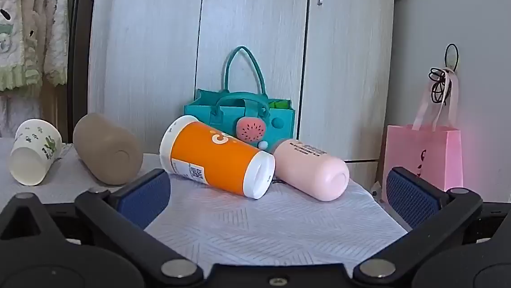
(1) If the arm must stay on the far side of the small white printed cup at pixel (36, 146) from the orange cup at pixel (199, 152), which side of the small white printed cup at pixel (36, 146) should it be on, left or right?
Solution: left
(2) To slide the small white printed cup at pixel (36, 146) until it touches the orange cup at pixel (199, 152), which way, left or right, must the small white printed cup at pixel (36, 146) be pushed as seen in the image?
Solution: right
